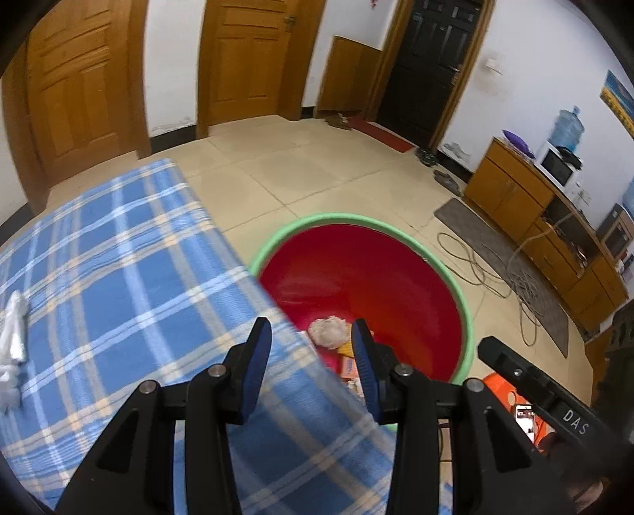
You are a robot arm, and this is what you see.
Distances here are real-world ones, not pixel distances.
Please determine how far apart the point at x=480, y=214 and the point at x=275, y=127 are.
About 176.5 centimetres, straight-line.
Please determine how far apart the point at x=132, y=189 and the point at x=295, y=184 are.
About 109.0 centimetres, straight-line.
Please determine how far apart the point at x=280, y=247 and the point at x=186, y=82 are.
About 158.7 centimetres, straight-line.
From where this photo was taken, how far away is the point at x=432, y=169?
The depth is 189.6 centimetres.
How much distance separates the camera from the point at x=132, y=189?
The camera is 24.0 centimetres from the point at x=132, y=189.
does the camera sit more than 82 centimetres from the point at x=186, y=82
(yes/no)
Yes.
